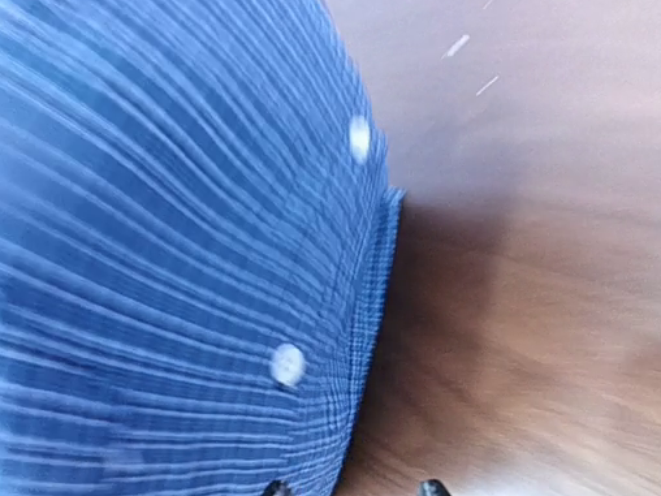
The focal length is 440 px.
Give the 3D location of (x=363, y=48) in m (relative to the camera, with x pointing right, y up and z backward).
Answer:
(0.030, 0.190, -0.392)

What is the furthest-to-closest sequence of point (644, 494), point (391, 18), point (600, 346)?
point (391, 18) → point (600, 346) → point (644, 494)

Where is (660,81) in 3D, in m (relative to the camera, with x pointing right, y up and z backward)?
(0.165, 0.086, -0.168)

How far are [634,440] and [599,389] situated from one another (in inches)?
1.12

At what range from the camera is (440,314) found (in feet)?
0.791

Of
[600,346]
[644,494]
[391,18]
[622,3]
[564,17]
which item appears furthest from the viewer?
[391,18]

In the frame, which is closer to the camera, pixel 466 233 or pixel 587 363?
pixel 587 363

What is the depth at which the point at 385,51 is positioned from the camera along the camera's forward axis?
1.184ft

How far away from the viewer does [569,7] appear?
0.222 meters

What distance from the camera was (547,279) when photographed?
196 mm

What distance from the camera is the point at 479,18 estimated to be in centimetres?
28.2

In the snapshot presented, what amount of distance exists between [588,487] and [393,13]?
1.304 ft

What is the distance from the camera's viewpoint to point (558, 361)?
179 millimetres

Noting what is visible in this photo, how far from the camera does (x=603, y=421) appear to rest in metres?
0.153

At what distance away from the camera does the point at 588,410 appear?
160 millimetres

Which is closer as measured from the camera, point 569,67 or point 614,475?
point 614,475

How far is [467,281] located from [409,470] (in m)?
0.111

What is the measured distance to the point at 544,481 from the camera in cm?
16.4

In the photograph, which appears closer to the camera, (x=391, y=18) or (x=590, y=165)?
(x=590, y=165)

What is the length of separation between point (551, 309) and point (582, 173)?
0.231ft

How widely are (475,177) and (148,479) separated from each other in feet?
0.739

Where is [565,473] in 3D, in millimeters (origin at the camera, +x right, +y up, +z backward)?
(104, -99, -158)
